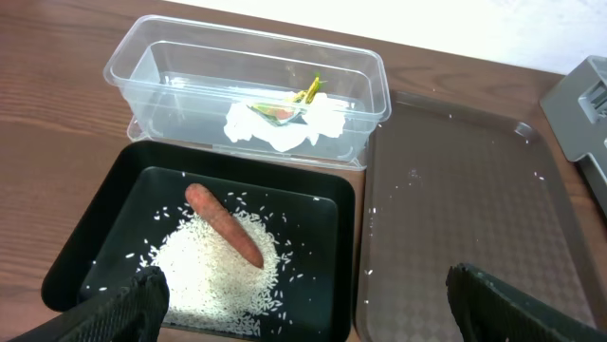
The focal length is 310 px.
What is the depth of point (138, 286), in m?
0.083
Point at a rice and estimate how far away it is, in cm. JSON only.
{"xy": [220, 294], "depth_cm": 31.1}
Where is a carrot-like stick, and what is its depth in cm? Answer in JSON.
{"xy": [205, 204], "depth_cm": 33.5}
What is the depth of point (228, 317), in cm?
30.1
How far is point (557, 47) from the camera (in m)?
0.621
